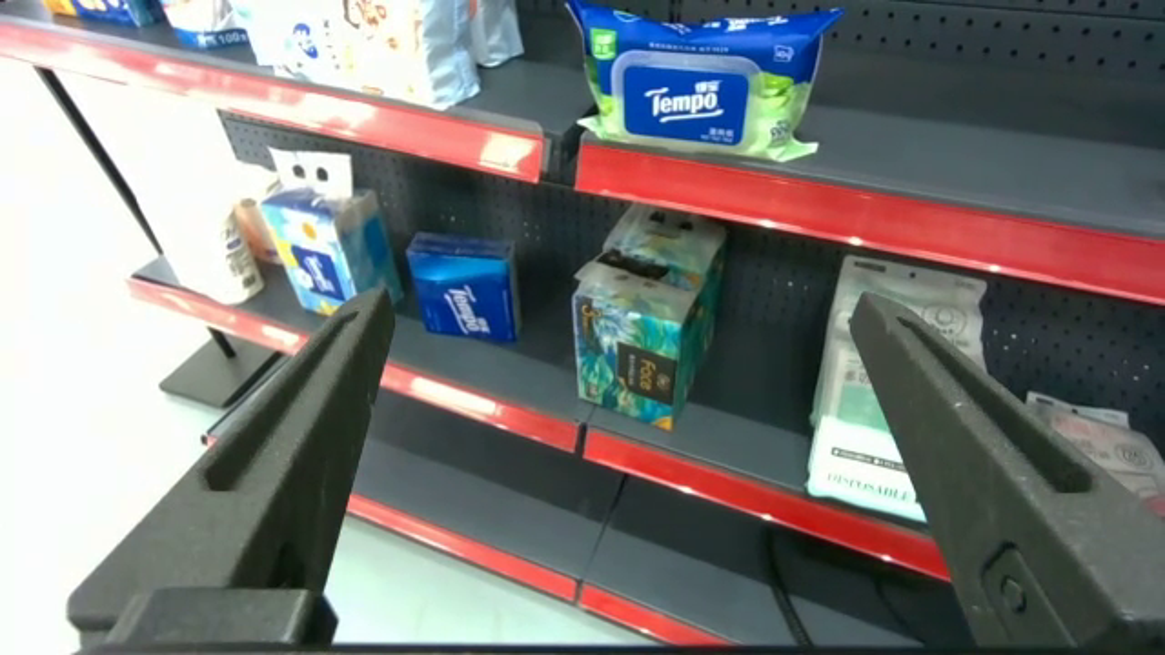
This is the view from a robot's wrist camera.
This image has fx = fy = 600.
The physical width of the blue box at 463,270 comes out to 14.5 centimeters.
